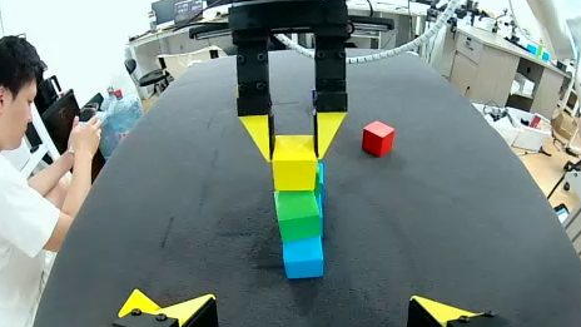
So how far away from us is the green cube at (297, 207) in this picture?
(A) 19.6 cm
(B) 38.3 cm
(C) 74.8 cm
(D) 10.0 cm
A
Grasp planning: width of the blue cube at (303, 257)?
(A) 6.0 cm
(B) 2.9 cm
B
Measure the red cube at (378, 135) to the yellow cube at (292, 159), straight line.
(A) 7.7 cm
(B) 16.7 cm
B
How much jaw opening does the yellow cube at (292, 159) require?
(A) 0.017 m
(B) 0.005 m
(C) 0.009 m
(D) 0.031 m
D
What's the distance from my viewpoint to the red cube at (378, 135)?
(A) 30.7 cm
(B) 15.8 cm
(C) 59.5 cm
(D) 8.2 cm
A
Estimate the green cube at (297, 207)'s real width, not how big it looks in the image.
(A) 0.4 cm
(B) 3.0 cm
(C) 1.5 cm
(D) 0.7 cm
B
